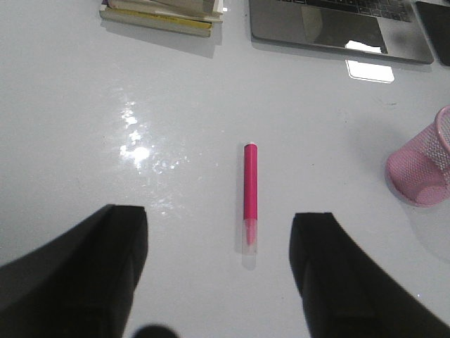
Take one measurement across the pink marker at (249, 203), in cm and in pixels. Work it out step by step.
True size ≈ 12.6 cm
Edges: (249, 144), (249, 254)
Size in the image = 254 - 144 = 110 px
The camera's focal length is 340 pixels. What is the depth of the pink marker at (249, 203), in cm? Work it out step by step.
Distance from the camera = focal length * true size / size in the image = 340 * 12.6 / 110 = 38.9 cm
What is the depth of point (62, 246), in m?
0.09
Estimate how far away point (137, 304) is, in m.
0.32
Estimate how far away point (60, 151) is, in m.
0.38
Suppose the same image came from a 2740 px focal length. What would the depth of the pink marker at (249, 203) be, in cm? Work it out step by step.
Distance from the camera = focal length * true size / size in the image = 2740 * 12.6 / 110 = 313.9 cm
